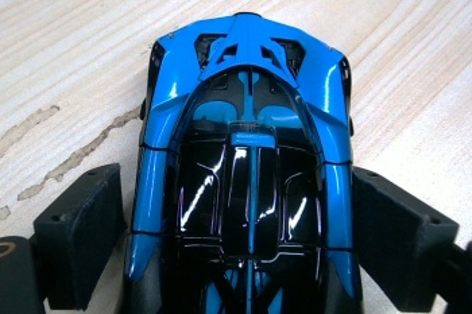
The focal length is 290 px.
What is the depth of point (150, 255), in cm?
7.0
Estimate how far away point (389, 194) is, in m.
0.068
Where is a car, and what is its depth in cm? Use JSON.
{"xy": [242, 224], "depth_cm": 6.8}
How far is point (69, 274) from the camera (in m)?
0.062
